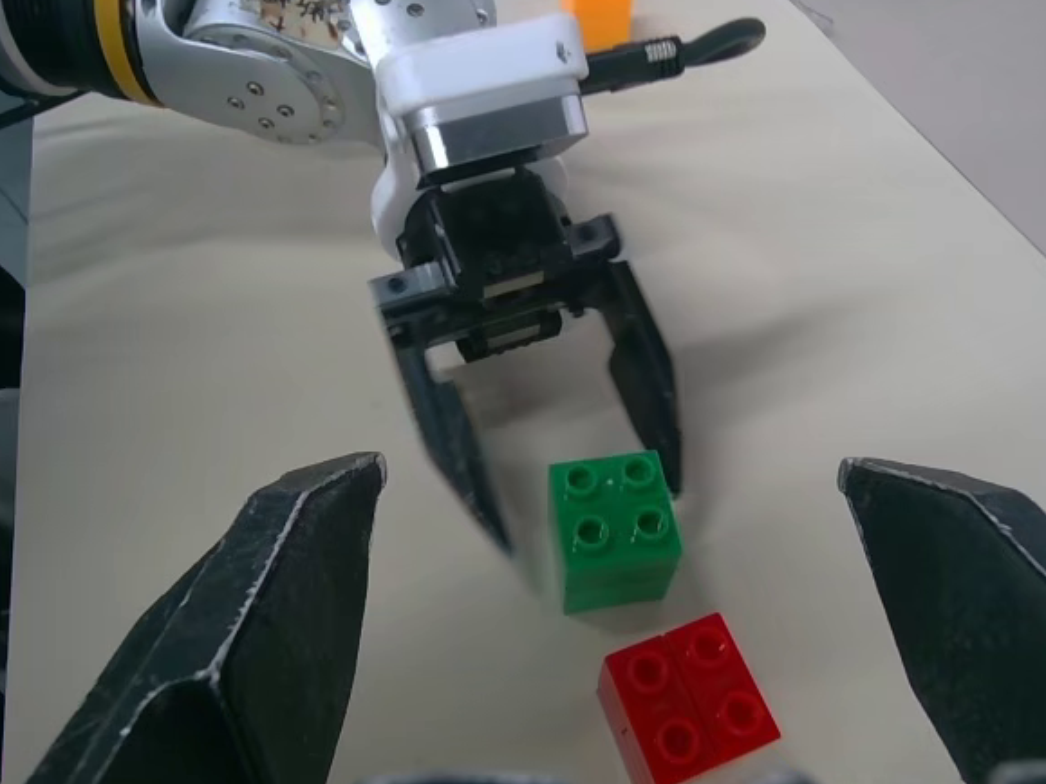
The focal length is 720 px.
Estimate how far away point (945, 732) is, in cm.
7.9
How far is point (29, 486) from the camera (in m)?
0.222
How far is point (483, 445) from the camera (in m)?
0.229
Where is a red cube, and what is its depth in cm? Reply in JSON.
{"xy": [683, 705], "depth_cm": 16.5}
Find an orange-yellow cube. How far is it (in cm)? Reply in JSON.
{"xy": [611, 15], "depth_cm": 34.7}
